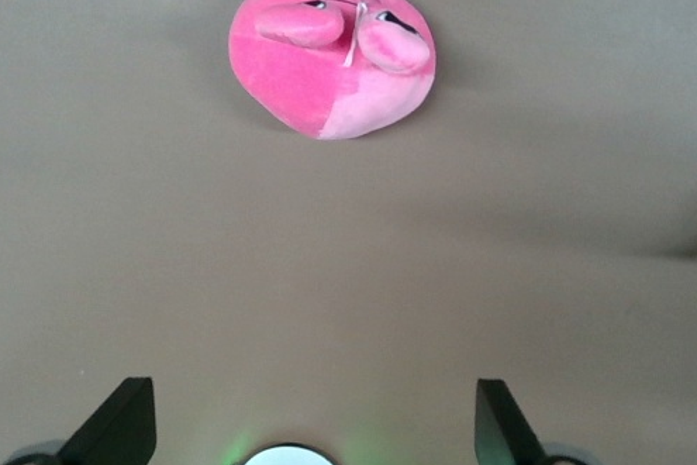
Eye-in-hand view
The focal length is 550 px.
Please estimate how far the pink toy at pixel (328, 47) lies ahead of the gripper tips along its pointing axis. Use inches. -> 10.2 in
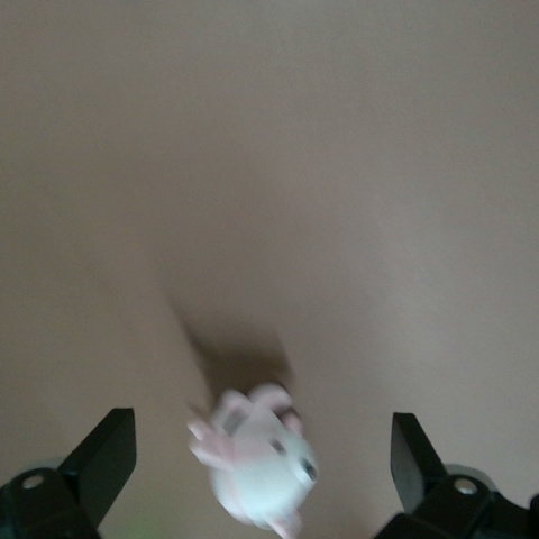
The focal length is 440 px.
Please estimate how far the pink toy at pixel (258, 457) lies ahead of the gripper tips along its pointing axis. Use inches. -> 12.5 in
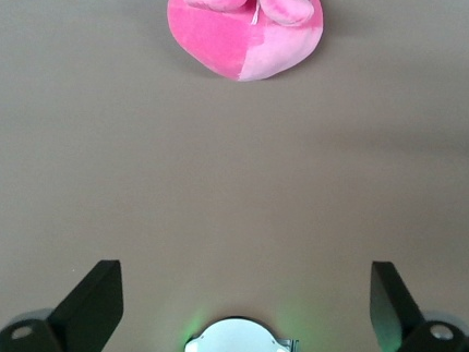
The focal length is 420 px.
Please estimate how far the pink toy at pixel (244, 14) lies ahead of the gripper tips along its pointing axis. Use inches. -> 11.0 in
